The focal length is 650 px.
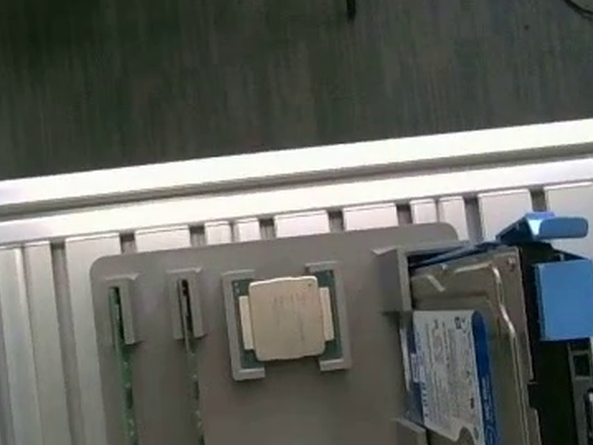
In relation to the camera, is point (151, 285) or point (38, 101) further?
point (38, 101)

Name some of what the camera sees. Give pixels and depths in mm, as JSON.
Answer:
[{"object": "CPU", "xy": [288, 320], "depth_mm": 347}]

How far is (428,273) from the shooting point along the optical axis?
0.31 metres

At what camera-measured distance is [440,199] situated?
15.41 inches

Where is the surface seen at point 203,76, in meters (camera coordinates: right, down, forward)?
(-0.177, -0.272, 1.254)

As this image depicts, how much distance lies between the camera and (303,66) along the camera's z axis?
4.212 feet

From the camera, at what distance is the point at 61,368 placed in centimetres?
34.9

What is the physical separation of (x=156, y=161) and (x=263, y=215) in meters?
0.88

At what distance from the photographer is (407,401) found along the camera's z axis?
35.6 cm

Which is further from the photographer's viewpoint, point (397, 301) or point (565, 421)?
point (397, 301)

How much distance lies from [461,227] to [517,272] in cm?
16.2

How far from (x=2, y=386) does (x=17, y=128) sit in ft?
3.12

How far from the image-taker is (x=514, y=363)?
0.23 meters

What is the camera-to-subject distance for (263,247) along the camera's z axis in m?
0.37

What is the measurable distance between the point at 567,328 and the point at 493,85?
1.18 m

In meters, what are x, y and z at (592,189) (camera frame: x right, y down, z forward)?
(0.173, -0.018, 0.402)

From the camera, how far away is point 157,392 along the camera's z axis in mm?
345

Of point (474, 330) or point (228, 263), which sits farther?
point (228, 263)
